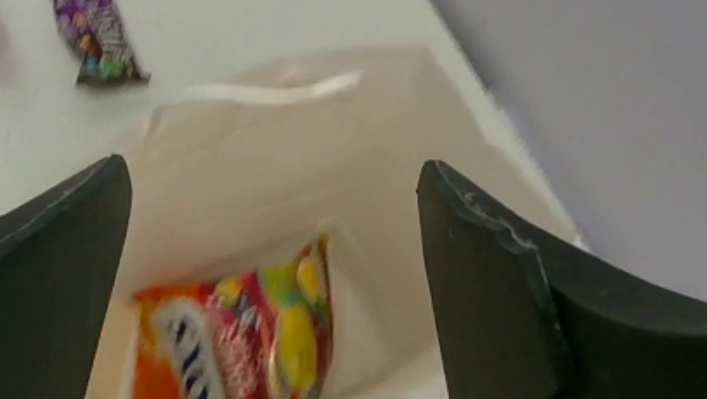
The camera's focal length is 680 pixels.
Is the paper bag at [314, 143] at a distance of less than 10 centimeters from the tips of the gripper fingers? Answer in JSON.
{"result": false}
